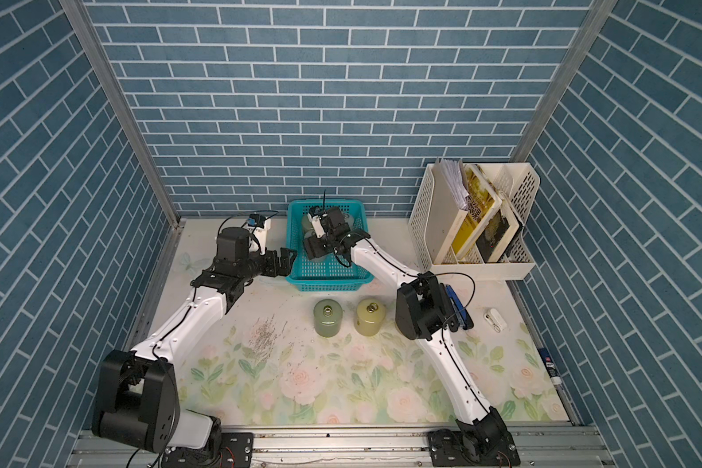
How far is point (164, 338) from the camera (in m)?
0.478
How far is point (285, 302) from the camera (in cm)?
101.0
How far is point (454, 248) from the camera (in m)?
1.046
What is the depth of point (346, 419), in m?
0.802
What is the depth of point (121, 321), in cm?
94.7
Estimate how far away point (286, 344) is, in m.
0.921
